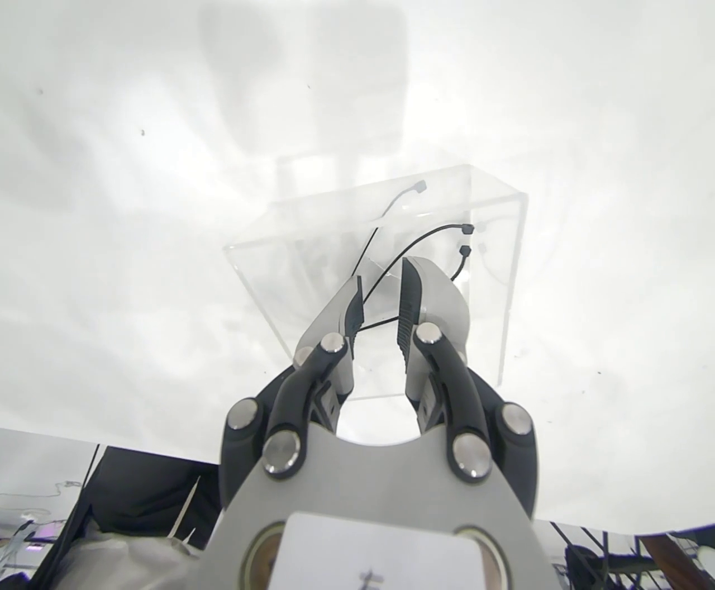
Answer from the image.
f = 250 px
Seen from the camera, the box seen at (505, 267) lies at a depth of 131 mm.
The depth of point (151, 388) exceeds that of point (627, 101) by 101 mm.
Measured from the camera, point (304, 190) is 110 mm away.
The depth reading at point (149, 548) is 656 mm.
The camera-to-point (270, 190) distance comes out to 110 mm.
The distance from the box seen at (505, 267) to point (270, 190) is 122 mm.
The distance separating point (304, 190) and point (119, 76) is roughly 72 mm.
